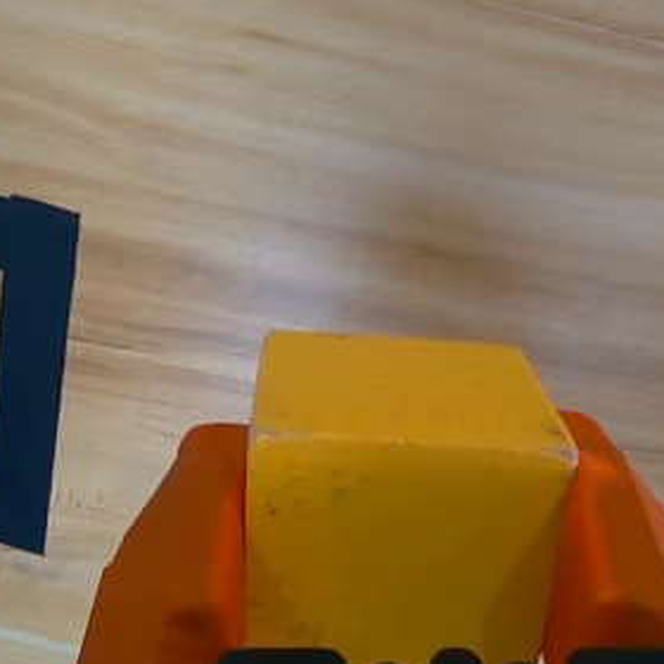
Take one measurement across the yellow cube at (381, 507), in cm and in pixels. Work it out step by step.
True size ≈ 4.1 cm
Edge pixels: (248, 500), (555, 518)
Size in pixels = √((555 − 248)² + (518 − 500)²) = 308 px
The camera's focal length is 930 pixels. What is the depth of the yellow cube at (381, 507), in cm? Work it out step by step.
Depth = focal length × true size / size in pixels = 930 × 4.1 / 308 = 12.4 cm
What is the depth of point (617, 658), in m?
0.083
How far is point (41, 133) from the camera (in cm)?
24.1
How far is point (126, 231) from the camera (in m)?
0.246
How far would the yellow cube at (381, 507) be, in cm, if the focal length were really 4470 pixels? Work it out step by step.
Depth = focal length × true size / size in pixels = 4470 × 4.1 / 308 = 59.5 cm
